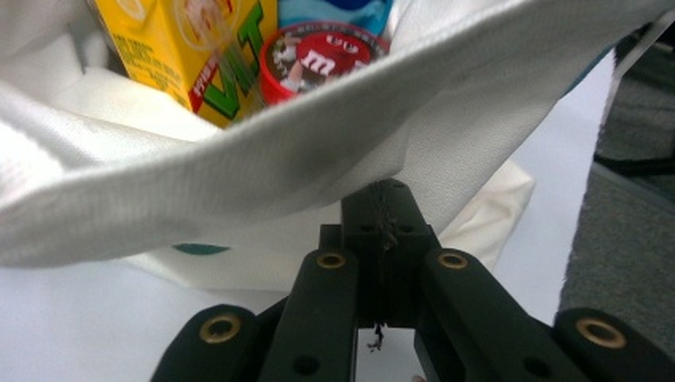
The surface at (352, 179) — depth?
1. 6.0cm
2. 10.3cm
2
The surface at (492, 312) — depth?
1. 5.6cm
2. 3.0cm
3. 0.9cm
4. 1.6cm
1
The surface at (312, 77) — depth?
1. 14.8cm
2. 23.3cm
1
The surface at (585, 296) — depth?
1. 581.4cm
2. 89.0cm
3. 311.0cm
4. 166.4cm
2
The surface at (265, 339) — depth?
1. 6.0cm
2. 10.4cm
1
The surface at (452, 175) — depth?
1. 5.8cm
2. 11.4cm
2
